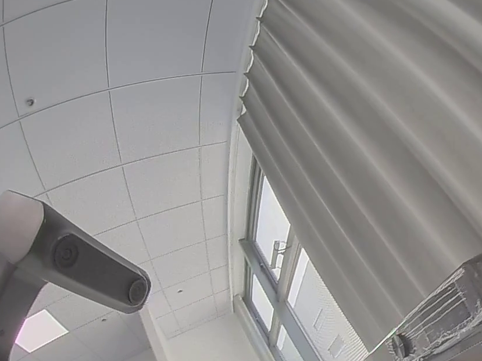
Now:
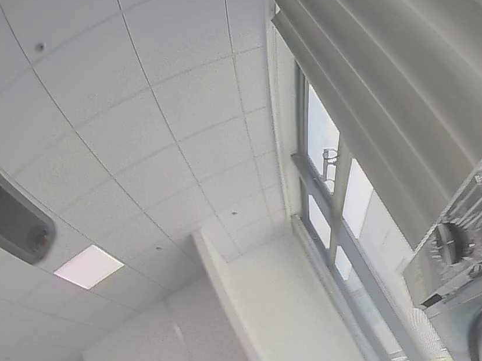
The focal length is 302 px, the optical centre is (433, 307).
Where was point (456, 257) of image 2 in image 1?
[405, 354]
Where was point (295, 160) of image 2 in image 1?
[243, 244]
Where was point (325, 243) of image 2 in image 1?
[267, 324]
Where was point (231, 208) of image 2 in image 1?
[178, 285]
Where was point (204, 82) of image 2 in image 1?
[171, 168]
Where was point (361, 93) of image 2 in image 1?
[318, 207]
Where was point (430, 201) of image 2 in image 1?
[371, 296]
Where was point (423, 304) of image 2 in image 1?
out of view
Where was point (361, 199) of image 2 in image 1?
[306, 285]
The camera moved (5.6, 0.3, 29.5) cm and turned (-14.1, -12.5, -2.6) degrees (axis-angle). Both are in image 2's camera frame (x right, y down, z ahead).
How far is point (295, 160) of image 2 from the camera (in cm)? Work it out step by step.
Same point in image 1: (243, 244)
Lens distortion: too large to triangulate
Estimated depth ≈ 282.2 cm
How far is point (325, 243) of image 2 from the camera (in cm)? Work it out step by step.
Same point in image 1: (267, 324)
Lens distortion: too large to triangulate
Estimated depth ≈ 381.5 cm
